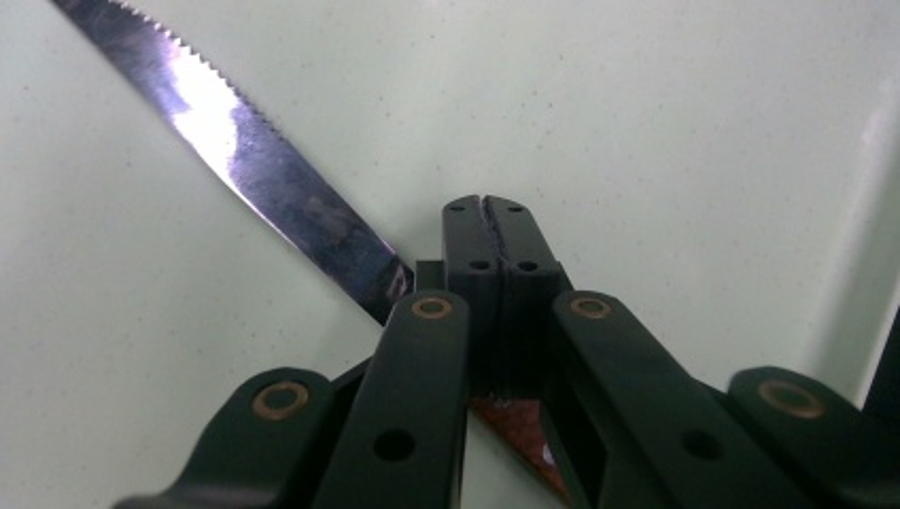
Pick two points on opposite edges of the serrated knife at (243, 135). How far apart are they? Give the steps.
Real size ≈ 1.5 cm
Opposite edges: (211, 168), (262, 117)
Apparent size = √((262 - 211)² + (168 - 117)²) = 72 px
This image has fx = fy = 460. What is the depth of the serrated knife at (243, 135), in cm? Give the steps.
Distance = focal length × real size / apparent size = 460 × 1.5 / 72 = 9.6 cm
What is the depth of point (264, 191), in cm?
9.6
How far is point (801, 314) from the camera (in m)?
0.126
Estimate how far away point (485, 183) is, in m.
0.106
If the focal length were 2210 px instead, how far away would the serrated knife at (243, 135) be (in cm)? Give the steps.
Distance = focal length × real size / apparent size = 2210 × 1.5 / 72 = 46.0 cm
